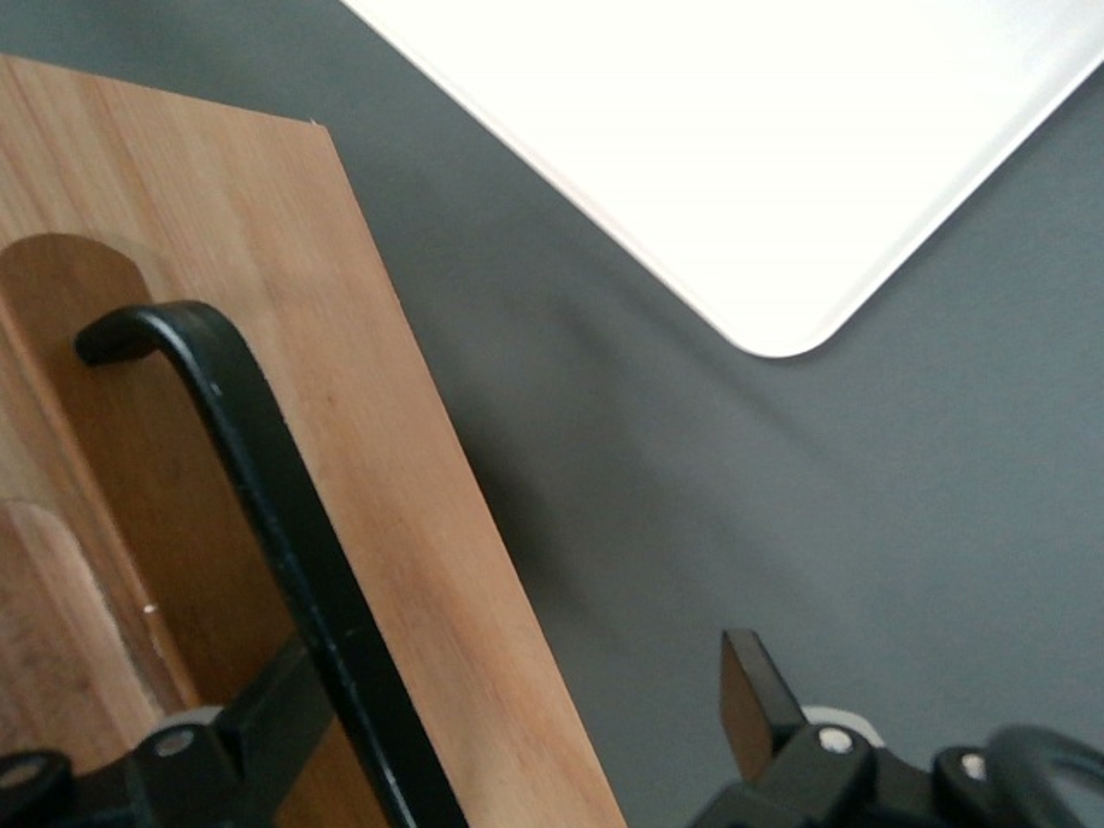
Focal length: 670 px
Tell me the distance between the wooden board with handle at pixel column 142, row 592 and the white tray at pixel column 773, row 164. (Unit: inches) 12.1
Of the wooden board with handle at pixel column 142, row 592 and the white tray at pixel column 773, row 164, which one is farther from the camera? white tray
